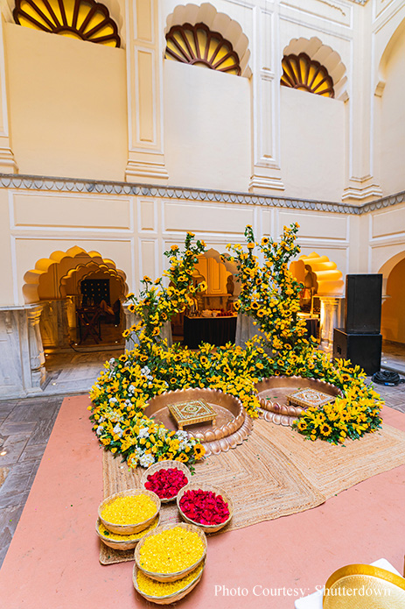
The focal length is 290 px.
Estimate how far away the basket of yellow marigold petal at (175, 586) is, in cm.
155.5
